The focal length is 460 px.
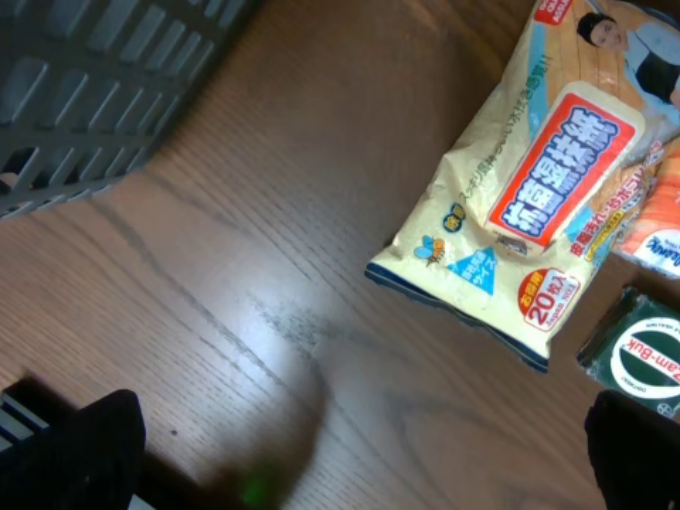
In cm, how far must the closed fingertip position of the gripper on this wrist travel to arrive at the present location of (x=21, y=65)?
16.2

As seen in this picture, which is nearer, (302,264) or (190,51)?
(190,51)

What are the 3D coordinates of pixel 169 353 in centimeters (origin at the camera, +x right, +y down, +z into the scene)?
(-12.9, 7.4, 35.2)

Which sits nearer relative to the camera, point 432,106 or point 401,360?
point 432,106

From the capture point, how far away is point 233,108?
314mm

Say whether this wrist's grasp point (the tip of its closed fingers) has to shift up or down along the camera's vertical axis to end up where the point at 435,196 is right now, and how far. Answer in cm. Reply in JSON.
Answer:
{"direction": "up", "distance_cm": 6.9}

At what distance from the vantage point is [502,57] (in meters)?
0.286

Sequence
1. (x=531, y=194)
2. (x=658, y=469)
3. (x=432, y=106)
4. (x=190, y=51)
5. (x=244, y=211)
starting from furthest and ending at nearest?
(x=244, y=211), (x=432, y=106), (x=531, y=194), (x=190, y=51), (x=658, y=469)

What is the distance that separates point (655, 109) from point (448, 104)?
116 millimetres

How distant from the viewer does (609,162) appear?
9.63 inches

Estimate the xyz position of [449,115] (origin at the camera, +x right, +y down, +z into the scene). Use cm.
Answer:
(7.2, -9.1, 29.6)

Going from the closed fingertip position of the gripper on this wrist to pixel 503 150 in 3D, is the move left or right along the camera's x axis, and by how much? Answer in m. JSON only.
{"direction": "right", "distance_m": 0.090}

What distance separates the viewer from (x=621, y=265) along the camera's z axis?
29.7cm

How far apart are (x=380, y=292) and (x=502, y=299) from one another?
0.277 ft

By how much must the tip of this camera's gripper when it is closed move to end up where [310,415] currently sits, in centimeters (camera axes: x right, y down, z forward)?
(-2.5, 8.7, 25.0)

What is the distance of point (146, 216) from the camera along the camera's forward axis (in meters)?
0.335

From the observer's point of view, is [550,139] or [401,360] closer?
[550,139]

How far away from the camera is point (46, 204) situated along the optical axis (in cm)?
24.5

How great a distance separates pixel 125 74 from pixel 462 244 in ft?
0.639

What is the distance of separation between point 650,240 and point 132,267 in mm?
346

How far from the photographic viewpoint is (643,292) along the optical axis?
0.976 ft

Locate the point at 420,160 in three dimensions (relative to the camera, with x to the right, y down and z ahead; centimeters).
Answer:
(5.3, -6.2, 30.3)

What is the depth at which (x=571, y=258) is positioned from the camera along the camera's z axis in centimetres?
27.1

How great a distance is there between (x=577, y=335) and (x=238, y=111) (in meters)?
0.277

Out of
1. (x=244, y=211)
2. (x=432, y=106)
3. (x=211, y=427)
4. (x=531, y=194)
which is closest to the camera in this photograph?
(x=531, y=194)

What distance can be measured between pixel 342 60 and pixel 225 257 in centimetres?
15.6

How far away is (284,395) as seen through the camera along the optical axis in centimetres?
34.6
